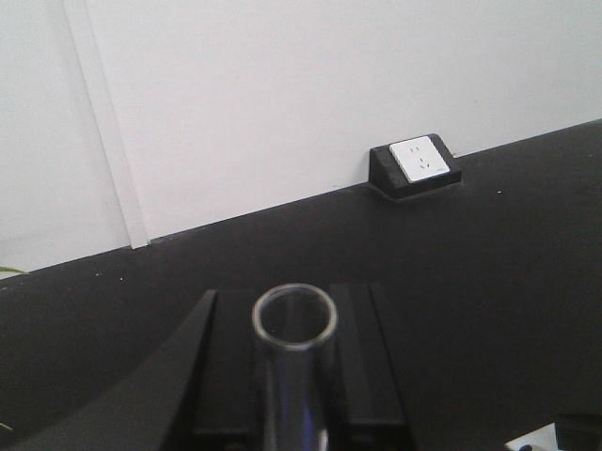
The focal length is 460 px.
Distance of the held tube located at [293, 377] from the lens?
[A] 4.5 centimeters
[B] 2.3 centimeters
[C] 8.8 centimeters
[C]

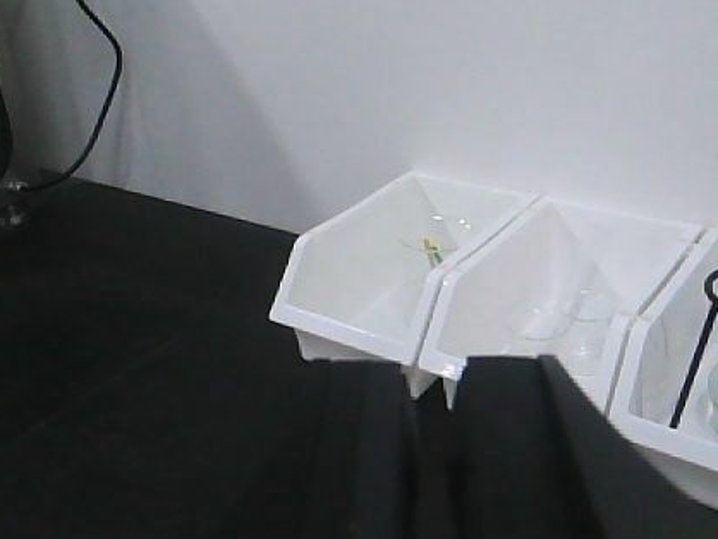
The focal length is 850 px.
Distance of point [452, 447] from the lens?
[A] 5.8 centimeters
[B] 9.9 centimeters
[B]

